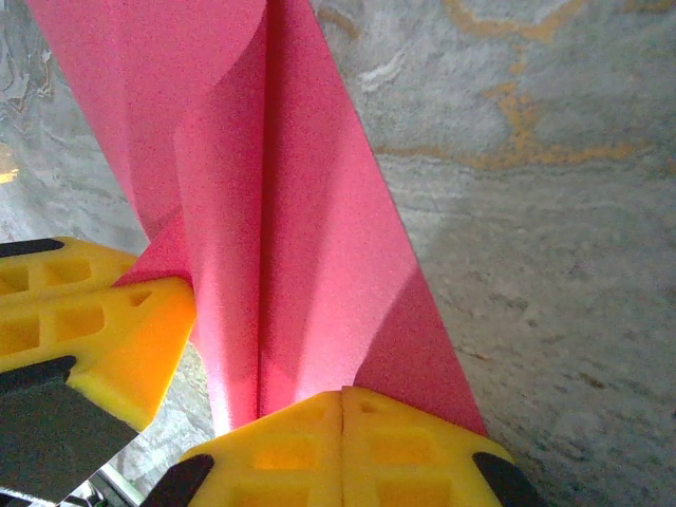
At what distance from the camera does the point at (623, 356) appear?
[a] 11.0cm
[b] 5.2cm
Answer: b
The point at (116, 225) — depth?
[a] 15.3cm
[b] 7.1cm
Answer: a
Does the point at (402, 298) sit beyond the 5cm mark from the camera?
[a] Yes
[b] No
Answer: a
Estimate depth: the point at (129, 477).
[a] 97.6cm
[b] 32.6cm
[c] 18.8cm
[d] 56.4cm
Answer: b
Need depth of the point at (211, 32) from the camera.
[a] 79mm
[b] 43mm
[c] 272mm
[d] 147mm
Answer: a
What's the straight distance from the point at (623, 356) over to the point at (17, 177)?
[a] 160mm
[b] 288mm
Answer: b
